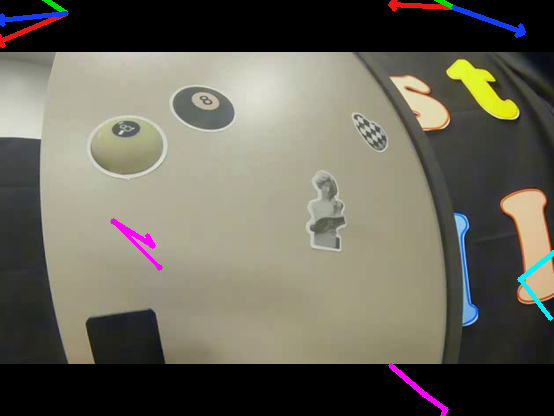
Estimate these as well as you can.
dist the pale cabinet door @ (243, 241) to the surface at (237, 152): 2.6 inches
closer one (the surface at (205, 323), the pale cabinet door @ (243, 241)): The surface at (205, 323)
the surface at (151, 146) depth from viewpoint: 5.8 inches
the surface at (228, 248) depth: 6.0 inches
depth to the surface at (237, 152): 7.0 inches
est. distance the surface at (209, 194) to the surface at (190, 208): 0.6 inches
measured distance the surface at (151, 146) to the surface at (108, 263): 3.0 inches
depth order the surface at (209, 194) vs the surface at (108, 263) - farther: The surface at (209, 194)
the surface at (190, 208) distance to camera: 5.8 inches
